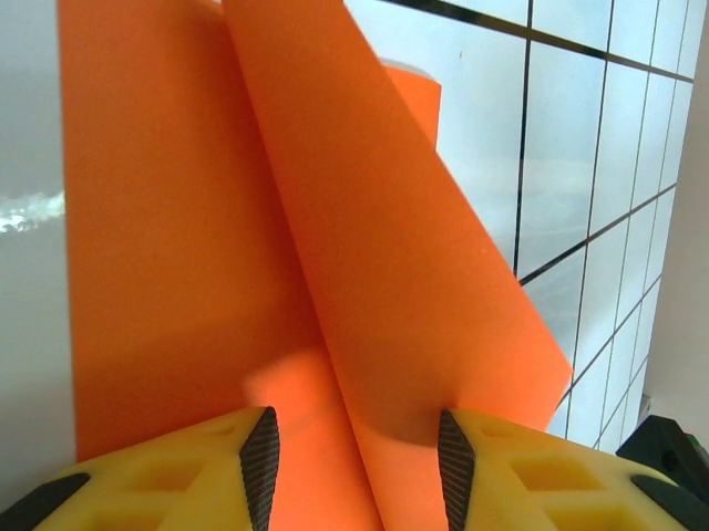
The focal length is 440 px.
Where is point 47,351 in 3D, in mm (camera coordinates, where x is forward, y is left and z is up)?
(66, 46, -13)

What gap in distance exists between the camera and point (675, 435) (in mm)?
146

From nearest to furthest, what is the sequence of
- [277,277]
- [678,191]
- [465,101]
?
1. [277,277]
2. [465,101]
3. [678,191]

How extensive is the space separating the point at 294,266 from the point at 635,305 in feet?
1.364

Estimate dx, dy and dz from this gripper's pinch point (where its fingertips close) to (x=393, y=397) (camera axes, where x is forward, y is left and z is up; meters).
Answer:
(0.001, -0.008, 0.006)

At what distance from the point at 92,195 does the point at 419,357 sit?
2.60 inches

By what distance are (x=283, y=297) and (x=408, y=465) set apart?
0.162ft

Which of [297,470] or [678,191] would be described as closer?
[297,470]

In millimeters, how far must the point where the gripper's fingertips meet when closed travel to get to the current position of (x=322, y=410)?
21

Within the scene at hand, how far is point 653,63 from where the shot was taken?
0.301 m

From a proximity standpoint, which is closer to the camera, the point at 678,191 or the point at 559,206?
the point at 559,206

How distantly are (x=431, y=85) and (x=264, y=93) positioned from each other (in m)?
0.061

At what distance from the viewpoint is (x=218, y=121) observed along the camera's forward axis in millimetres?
79

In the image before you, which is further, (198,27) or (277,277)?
(277,277)

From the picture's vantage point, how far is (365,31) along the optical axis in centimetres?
10.2

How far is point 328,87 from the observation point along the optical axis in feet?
0.243

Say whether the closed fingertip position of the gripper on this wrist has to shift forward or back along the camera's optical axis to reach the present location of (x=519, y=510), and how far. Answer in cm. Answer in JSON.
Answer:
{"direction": "back", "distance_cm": 3.9}

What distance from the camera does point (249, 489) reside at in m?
0.074

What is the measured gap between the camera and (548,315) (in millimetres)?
230

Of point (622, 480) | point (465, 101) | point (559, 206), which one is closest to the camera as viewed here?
point (622, 480)

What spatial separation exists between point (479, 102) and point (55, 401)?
5.47 inches

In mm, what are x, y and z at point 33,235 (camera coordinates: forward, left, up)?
(62, 46, 5)

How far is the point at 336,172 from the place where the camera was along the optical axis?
7.9 centimetres

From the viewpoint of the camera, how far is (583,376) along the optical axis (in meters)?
0.305

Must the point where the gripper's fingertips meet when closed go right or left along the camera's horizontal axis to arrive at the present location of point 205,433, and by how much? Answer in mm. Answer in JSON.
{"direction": "left", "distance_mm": 27}

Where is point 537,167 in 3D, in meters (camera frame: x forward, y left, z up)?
(0.187, -0.079, 0.043)
